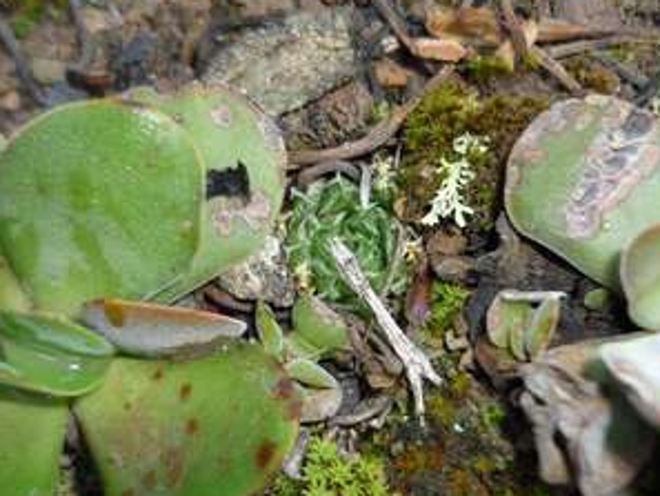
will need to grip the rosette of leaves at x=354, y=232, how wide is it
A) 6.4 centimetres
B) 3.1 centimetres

B

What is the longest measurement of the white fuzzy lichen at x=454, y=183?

2.0 centimetres

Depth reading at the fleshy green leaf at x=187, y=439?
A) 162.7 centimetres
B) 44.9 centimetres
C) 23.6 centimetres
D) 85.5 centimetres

C

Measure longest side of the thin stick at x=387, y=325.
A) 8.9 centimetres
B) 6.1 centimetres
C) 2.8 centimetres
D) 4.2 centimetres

D

